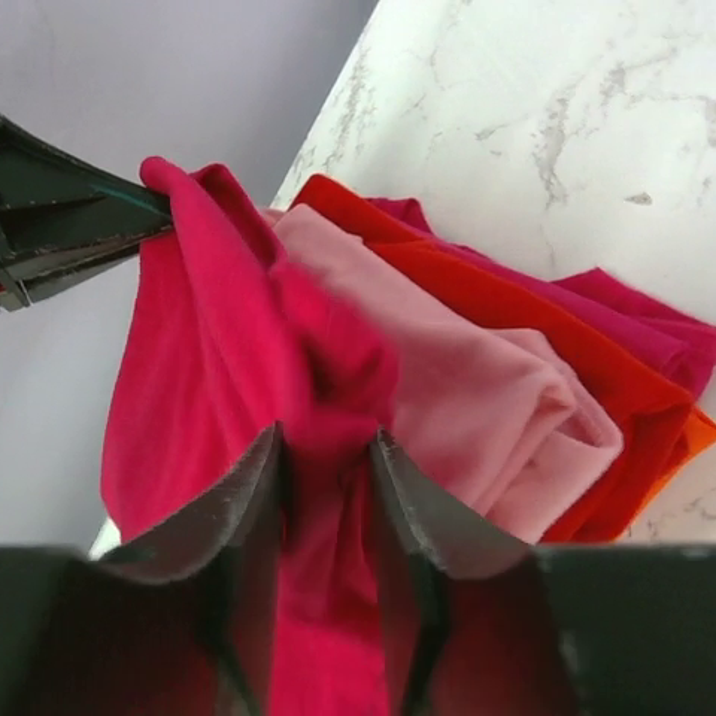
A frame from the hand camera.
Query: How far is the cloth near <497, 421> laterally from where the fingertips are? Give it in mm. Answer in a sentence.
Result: The sideways correction needed to align the end effector with the cloth near <497, 421> is 54 mm to the right.
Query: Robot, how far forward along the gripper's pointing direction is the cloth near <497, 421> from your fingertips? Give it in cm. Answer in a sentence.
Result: For the fingertips to be even with the cloth near <497, 421>, the arm must advance 2.4 cm.
